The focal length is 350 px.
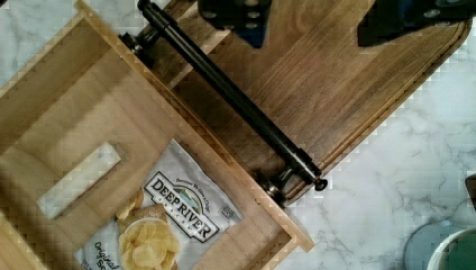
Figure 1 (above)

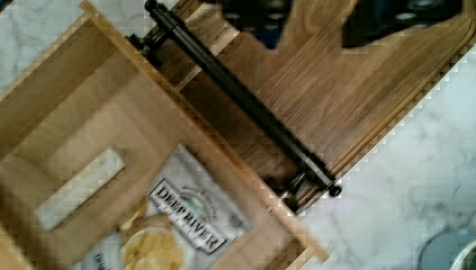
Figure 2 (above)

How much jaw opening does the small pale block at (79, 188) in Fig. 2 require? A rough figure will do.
about 31mm
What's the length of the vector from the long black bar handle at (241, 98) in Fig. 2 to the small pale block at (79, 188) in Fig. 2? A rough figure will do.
about 214mm
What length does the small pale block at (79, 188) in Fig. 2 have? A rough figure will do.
about 119mm
